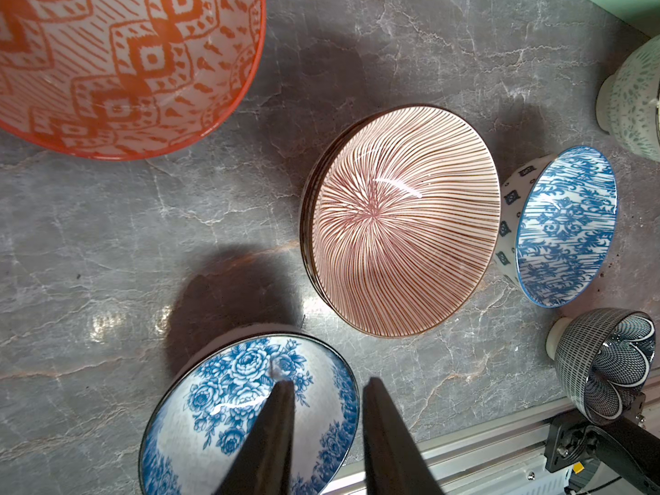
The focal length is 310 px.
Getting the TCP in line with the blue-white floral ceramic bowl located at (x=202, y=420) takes 79 mm left and 106 mm down.
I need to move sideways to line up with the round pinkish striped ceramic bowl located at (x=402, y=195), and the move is 50 mm right.
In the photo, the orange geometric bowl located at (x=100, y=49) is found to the left of the gripper.
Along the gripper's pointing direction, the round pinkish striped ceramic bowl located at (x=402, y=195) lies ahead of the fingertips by 126 mm.
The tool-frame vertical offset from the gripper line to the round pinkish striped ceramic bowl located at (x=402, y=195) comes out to 10 mm up.
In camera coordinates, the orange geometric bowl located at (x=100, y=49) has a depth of 149 mm.
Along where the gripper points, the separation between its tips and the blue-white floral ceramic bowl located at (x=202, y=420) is 58 mm.
